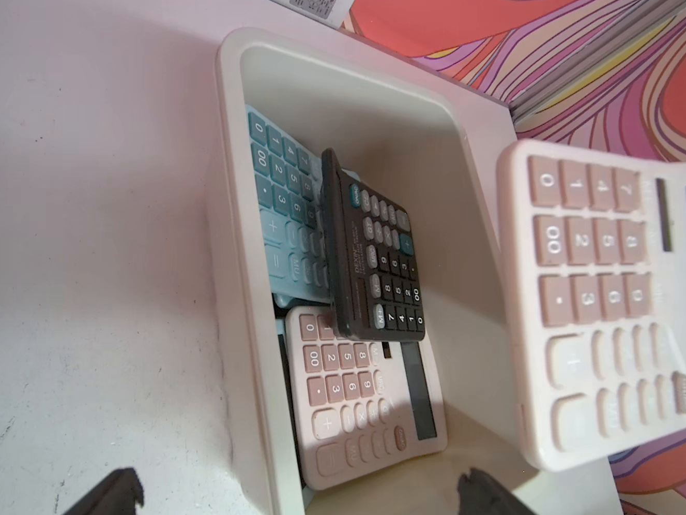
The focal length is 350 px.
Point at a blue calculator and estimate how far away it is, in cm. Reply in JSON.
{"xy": [289, 168], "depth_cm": 25.0}
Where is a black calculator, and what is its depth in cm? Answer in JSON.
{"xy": [368, 225], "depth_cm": 26.6}
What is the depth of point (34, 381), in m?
0.232
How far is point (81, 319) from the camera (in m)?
0.254
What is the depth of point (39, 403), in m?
0.231
